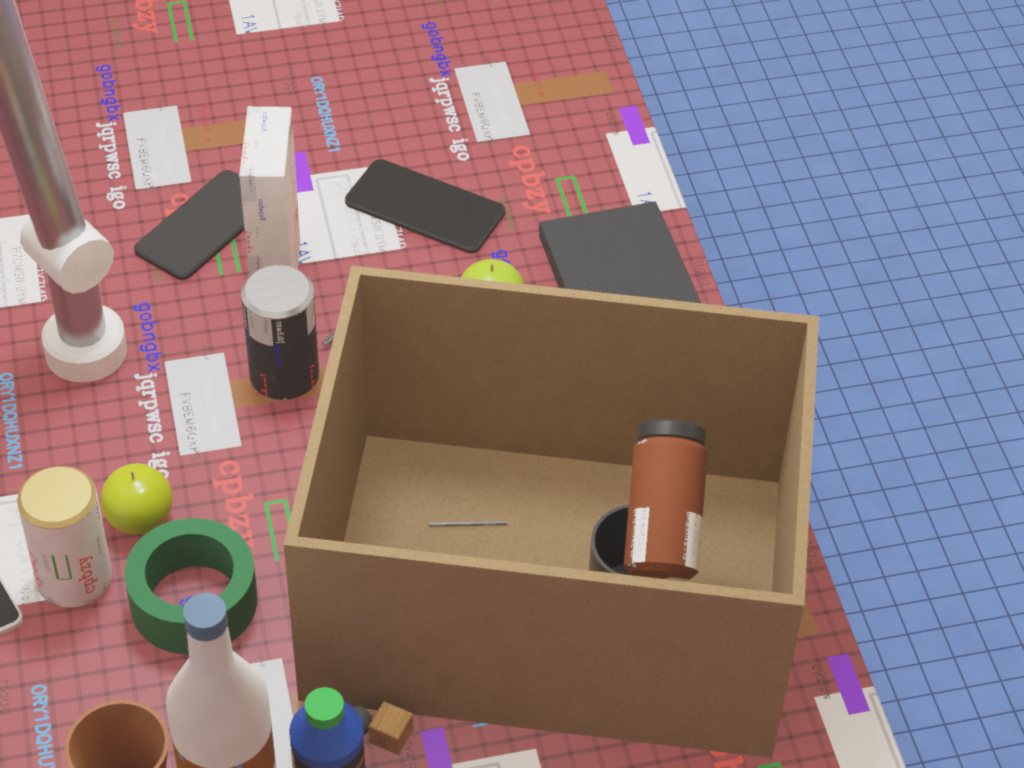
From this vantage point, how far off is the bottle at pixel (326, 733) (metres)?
1.73 m

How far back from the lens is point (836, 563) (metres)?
2.86 m

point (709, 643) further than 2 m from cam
no

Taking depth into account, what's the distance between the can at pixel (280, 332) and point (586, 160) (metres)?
0.45 m

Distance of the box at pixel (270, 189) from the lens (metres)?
2.04 m

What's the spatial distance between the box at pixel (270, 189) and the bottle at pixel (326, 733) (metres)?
0.55 m

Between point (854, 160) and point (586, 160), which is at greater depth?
point (854, 160)

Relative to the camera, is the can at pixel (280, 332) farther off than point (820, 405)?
no

